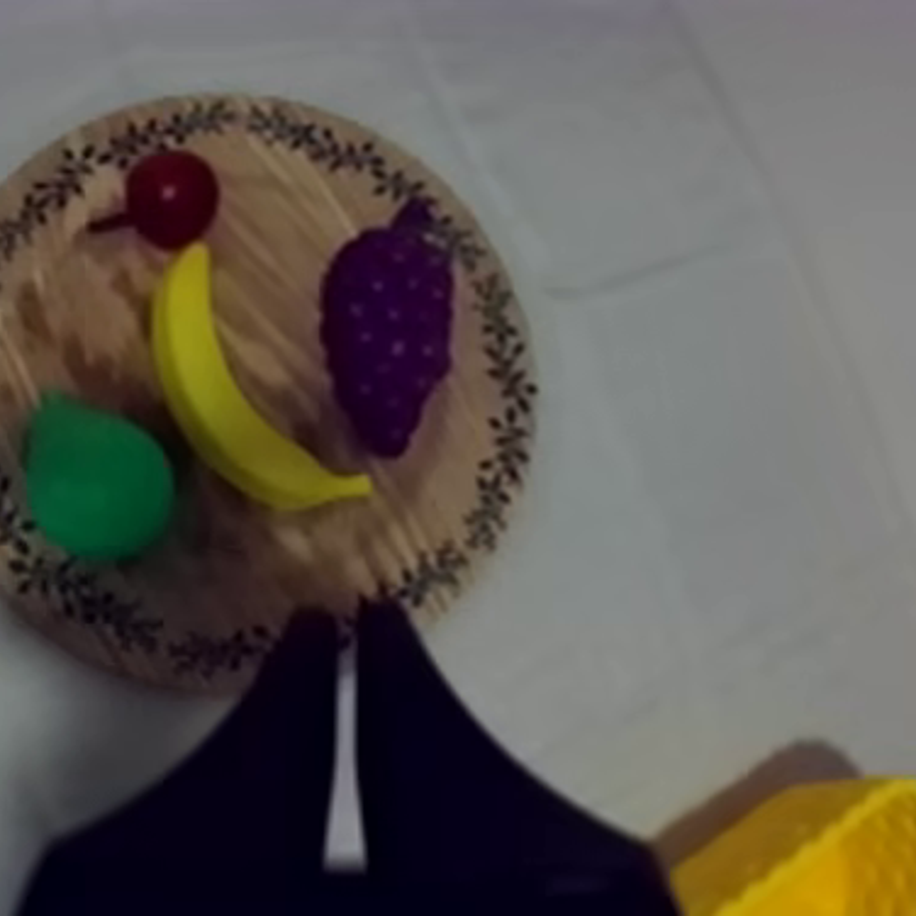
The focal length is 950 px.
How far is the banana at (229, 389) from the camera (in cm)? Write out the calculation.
True size ≈ 12.4 cm
Opposite edges: (158, 287), (312, 507)
Size in the image = √((312 − 158)² + (507 − 287)²) = 269 px
Distance = focal length × true size ÷ size in the image = 950 × 12.4 ÷ 269 = 43.8 cm
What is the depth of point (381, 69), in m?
0.505
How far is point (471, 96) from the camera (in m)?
0.516
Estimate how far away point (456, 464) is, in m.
0.468
